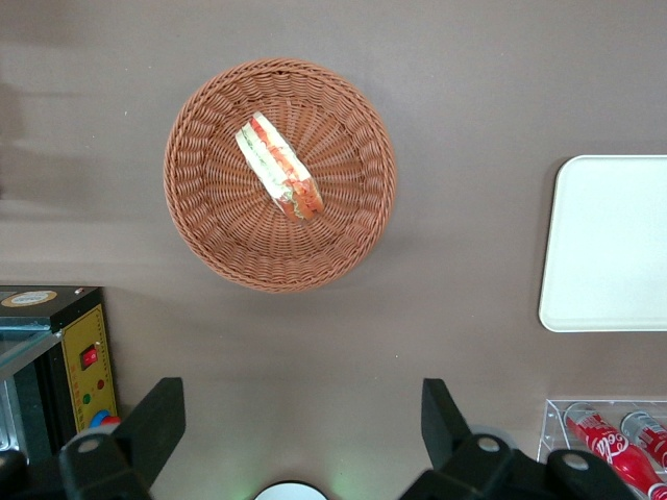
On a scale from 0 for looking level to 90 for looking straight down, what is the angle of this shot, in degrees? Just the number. 76
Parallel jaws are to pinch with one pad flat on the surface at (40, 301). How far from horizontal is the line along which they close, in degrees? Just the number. 1
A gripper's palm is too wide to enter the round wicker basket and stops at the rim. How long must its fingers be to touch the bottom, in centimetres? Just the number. 4.7
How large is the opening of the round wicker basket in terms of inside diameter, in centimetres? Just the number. 27.5
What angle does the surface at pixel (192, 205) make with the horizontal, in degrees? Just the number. 60
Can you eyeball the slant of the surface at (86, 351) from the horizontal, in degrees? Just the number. 88
